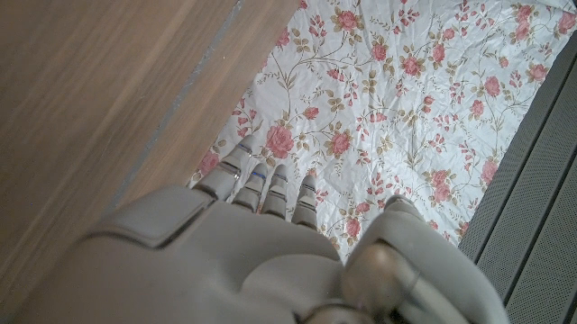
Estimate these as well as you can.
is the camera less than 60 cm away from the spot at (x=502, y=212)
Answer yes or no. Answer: no
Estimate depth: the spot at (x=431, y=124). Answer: approximately 64.0 cm
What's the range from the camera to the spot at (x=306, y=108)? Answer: approximately 57.4 cm
